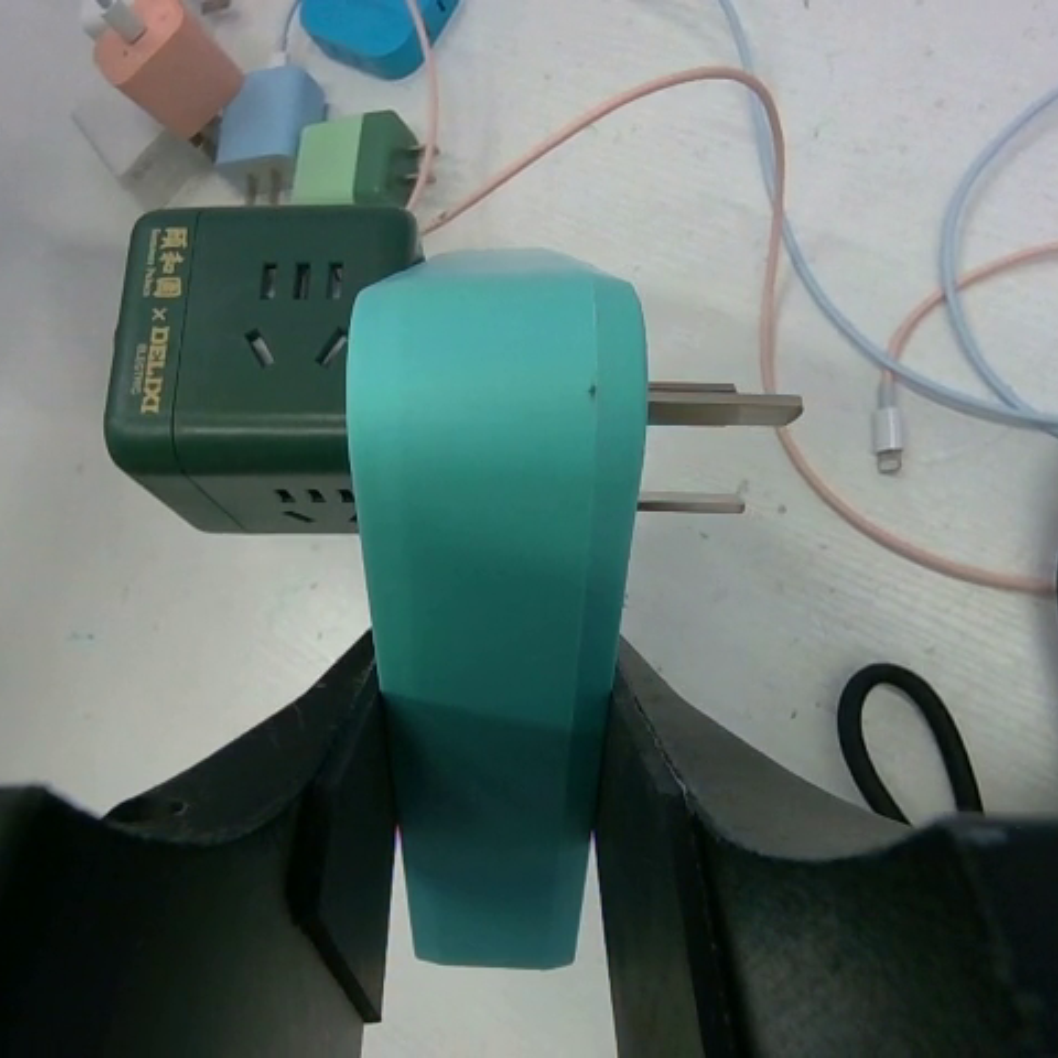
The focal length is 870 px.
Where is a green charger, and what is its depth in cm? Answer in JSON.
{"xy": [225, 406], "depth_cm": 15.4}
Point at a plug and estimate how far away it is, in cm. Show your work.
Pixel: (278, 100)
Opposite edges: (238, 189), (297, 68)
Apparent size = sqrt((297 - 238)^2 + (189 - 68)^2) = 135 px
Actual size ≈ 5.7 cm
Distance = focal length * actual size / apparent size = 870 * 5.7 / 135 = 36.7 cm
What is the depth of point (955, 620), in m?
0.270
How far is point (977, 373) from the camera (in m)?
0.278
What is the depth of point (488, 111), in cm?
36.0
